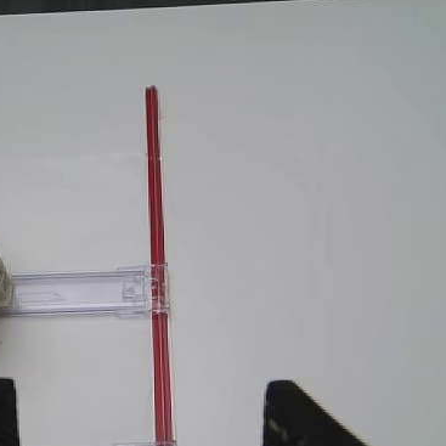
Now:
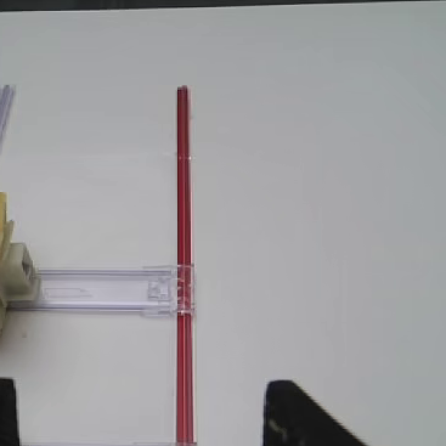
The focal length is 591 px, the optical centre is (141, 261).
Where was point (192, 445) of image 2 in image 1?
[172, 443]
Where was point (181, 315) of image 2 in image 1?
[157, 314]
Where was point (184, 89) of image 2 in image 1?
[153, 89]
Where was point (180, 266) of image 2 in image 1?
[154, 266]
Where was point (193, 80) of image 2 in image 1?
[161, 80]
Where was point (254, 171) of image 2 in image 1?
[224, 169]
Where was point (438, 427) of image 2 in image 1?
[411, 414]
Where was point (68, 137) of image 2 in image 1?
[38, 141]
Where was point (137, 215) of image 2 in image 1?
[110, 217]
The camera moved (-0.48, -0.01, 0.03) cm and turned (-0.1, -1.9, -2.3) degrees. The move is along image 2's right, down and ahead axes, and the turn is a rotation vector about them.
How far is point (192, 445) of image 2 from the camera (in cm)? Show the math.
Same point in image 1: (172, 443)
Lens distortion: small
Without the rotation = (172, 443) rotated by (0.1, 1.9, 2.3) degrees = (184, 444)
Parallax in x = 184 - 192 = -8 px, too small to triangulate
Depth by eye: about 34.6 cm
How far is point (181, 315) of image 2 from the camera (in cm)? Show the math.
Same point in image 1: (157, 314)
Lens distortion: small
Without the rotation = (157, 314) rotated by (0.1, 1.9, 2.3) degrees = (175, 314)
Parallax in x = 175 - 181 = -6 px, too small to triangulate
Depth by eye: about 40.1 cm
